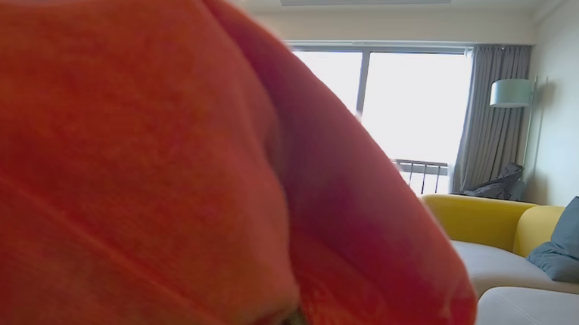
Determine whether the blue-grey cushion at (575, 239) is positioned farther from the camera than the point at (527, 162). No
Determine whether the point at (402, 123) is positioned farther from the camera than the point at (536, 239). Yes
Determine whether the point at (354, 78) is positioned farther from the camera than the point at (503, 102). Yes
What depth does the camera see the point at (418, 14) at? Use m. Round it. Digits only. 3.7
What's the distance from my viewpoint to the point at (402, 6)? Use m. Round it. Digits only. 3.7
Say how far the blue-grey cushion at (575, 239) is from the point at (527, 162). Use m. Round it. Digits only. 1.7
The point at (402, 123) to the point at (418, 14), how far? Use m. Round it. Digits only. 1.0
